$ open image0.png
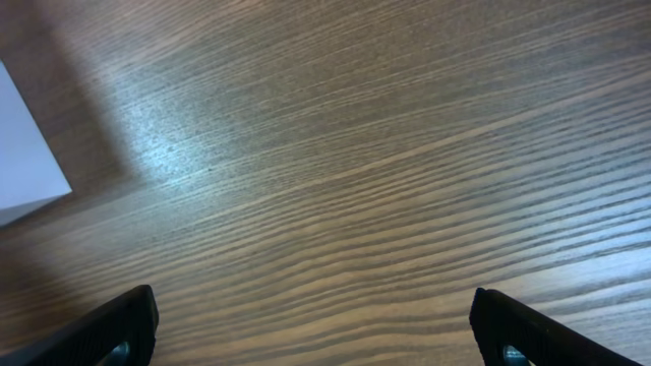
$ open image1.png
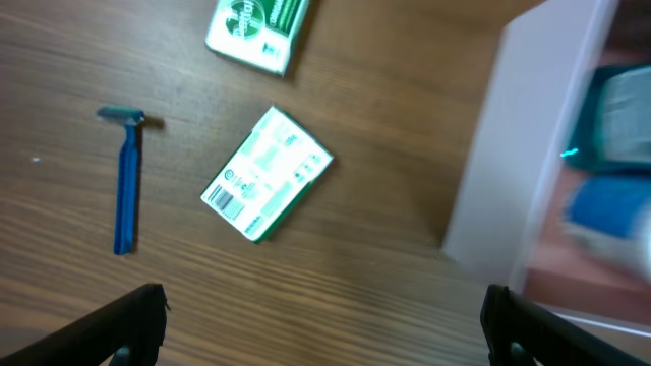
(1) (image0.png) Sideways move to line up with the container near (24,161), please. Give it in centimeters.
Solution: left 22.0 centimetres
